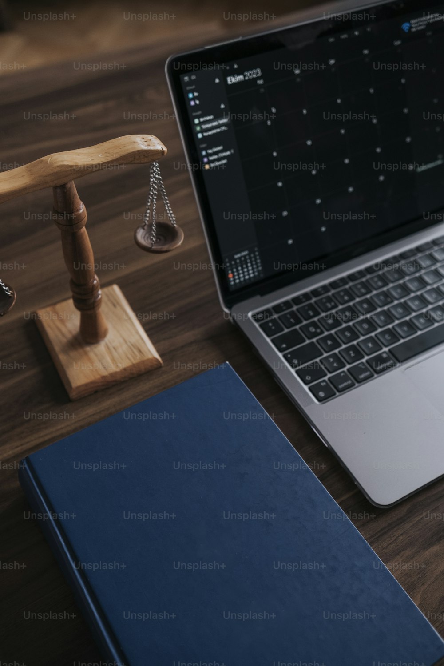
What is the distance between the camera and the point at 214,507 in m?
0.59

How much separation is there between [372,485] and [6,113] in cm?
89

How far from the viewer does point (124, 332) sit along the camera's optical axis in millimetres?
771

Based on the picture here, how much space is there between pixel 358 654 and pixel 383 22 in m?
0.71

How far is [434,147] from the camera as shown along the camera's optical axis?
33.3 inches

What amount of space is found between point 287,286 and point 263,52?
0.92 feet

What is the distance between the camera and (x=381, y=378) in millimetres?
715

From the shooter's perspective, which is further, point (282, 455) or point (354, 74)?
point (354, 74)

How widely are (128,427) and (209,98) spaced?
375 mm

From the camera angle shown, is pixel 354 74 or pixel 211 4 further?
pixel 211 4

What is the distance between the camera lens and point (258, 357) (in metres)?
0.76

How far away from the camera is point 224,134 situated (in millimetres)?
709

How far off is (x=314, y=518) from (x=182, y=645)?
17 cm

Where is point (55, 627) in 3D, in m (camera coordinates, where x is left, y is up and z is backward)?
(0.16, -0.27, -0.57)

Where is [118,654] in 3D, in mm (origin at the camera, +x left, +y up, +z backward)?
(86, -268, -513)

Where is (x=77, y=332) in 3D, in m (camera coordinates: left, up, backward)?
(0.18, 0.00, -0.77)

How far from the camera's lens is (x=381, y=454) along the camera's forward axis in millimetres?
653

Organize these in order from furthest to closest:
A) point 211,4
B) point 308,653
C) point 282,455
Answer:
1. point 211,4
2. point 282,455
3. point 308,653

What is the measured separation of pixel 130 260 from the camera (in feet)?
2.89

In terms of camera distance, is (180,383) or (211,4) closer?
(180,383)

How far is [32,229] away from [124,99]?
359mm

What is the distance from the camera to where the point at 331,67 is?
2.46ft

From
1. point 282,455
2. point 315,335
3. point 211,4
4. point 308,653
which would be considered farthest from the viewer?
point 211,4
